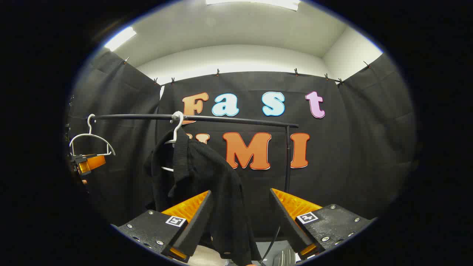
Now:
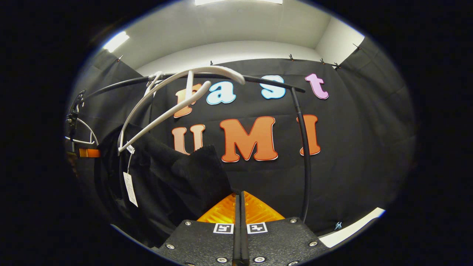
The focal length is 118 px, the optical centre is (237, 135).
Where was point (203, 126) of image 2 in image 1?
[208, 136]
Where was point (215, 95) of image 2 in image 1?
[220, 106]
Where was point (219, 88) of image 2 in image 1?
[224, 100]
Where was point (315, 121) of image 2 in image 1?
[307, 139]
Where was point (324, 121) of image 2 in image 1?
[316, 139]
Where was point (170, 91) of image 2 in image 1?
[176, 96]
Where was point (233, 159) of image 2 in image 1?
[232, 166]
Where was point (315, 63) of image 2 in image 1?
[318, 79]
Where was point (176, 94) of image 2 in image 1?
[183, 100]
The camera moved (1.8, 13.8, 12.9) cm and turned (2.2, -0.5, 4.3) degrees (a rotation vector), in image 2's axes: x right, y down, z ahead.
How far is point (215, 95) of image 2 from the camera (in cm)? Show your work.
In image 1: (220, 106)
Lens distortion: too large to triangulate
Depth: about 92.8 cm
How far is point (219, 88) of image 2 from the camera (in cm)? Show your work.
In image 1: (224, 100)
Lens distortion: too large to triangulate
Depth: about 94.0 cm
